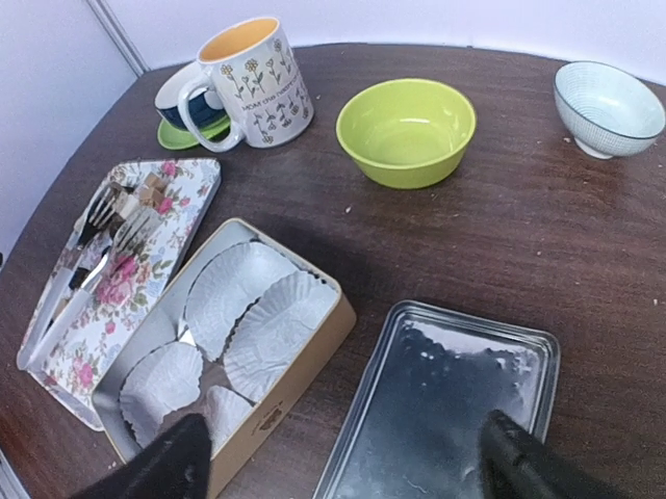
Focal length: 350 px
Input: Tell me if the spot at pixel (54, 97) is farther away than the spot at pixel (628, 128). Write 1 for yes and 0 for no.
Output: 1
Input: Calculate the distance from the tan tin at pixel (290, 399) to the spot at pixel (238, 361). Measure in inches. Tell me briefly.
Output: Close to 1.9 inches.
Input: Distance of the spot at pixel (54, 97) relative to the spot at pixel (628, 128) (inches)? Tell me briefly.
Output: 35.2 inches
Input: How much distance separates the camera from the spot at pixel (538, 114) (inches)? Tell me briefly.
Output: 12.0 inches or so.
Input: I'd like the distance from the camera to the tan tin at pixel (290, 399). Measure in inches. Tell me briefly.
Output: Estimated at 8.4 inches.
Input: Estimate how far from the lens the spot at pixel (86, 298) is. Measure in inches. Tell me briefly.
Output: Depth: 12.5 inches.
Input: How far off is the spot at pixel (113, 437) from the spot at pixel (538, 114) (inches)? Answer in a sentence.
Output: That's roughly 18.6 inches.
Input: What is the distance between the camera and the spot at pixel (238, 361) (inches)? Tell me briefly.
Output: Roughly 9.3 inches.
